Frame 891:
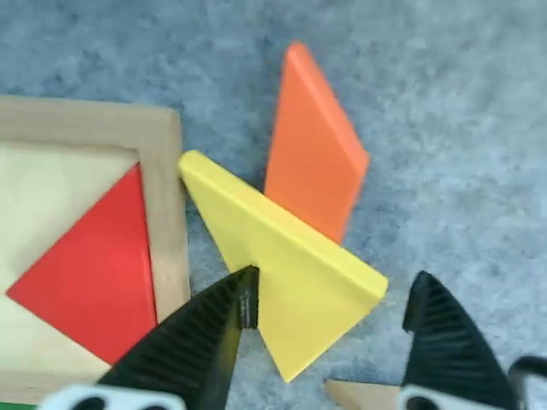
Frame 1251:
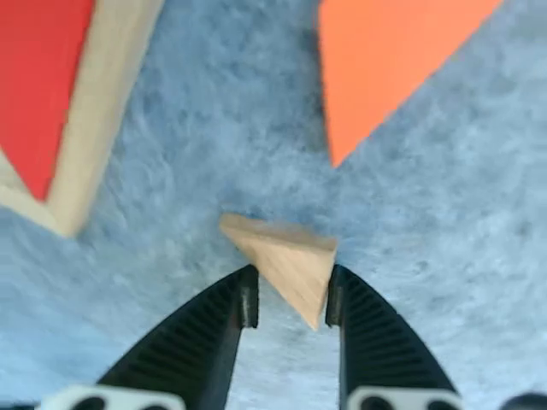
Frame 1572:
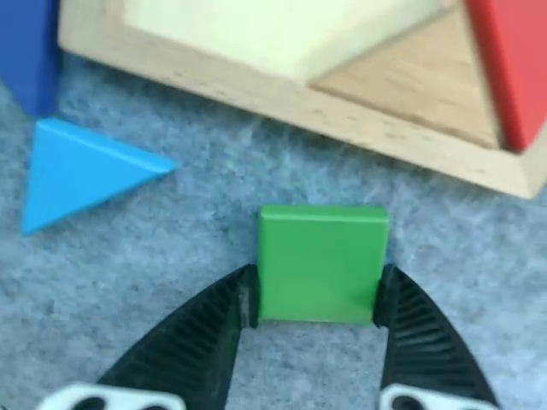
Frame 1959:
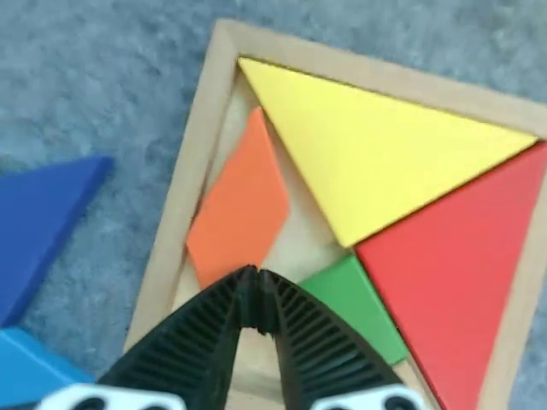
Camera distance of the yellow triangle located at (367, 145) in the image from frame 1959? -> 4.8 inches
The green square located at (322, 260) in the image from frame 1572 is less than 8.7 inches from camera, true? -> Yes
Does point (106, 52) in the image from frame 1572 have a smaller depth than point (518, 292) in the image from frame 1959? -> Yes
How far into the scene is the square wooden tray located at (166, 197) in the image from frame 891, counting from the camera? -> 4.3 inches
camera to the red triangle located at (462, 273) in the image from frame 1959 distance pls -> 4.7 inches
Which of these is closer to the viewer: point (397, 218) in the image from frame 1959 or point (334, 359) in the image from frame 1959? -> Point (334, 359) in the image from frame 1959
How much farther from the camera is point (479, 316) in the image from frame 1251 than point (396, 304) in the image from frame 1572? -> 1.0 inches
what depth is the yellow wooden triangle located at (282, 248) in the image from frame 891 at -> 4.3 inches
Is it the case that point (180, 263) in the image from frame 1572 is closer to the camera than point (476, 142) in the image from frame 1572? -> No
